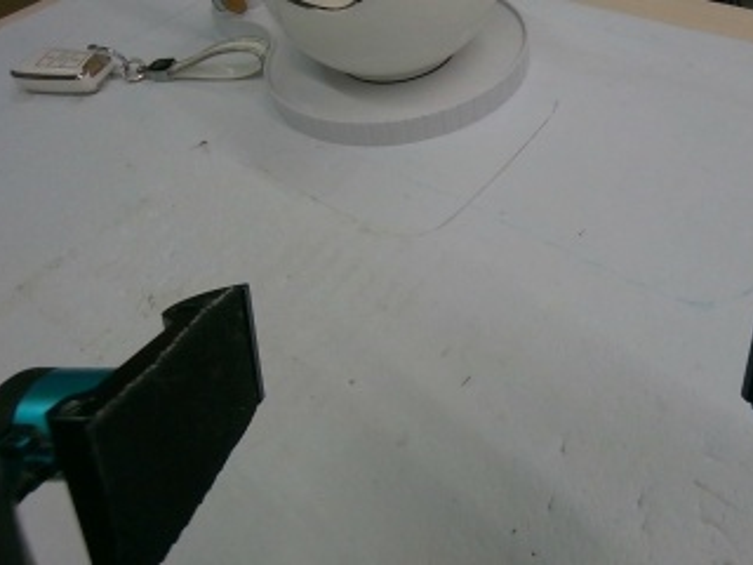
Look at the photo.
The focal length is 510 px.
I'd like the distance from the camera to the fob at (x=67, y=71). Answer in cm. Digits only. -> 34.2
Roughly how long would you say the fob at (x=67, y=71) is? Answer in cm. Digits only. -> 6.4
